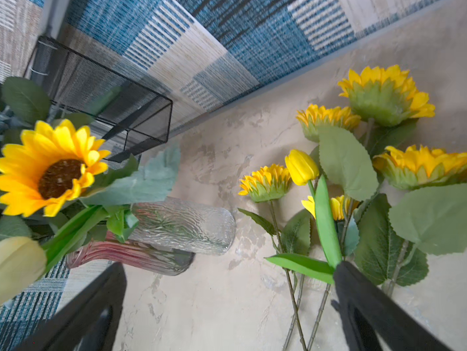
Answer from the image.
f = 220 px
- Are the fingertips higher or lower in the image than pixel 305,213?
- Lower
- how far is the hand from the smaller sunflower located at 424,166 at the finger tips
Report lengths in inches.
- About 9 inches
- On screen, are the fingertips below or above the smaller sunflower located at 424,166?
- Below
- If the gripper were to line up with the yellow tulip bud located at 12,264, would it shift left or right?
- Left
